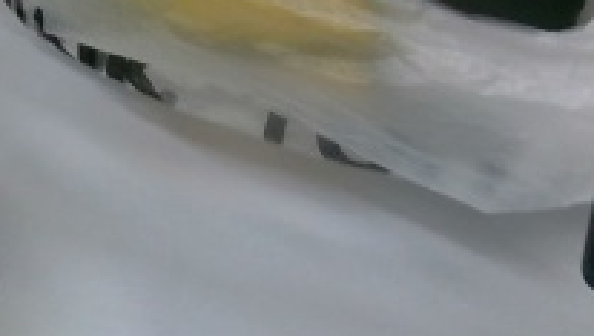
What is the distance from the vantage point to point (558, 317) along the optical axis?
0.186 metres

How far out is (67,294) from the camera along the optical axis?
19.0cm

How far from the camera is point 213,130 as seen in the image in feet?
0.817

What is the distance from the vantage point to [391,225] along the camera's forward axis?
8.31 inches

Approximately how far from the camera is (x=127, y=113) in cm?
25.7

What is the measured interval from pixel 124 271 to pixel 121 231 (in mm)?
18

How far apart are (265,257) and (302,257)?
12 mm

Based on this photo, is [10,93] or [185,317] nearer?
[185,317]

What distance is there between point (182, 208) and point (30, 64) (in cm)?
13.0

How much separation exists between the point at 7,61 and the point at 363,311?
0.694ft

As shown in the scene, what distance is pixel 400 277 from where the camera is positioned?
19.6 centimetres

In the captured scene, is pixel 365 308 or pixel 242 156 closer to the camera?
pixel 365 308

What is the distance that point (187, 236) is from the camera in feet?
0.681

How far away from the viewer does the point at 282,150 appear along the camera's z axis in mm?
239

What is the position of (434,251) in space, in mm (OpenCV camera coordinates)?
(42, 25, 203)

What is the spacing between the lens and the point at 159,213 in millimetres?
215

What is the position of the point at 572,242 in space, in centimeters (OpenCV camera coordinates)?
(8.4, 2.3, 20.6)

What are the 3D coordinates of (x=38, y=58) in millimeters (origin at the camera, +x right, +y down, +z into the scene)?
(-126, -53, 290)

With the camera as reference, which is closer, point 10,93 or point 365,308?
point 365,308

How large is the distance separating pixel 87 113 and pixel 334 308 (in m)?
0.137

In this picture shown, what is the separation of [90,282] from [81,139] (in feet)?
0.243
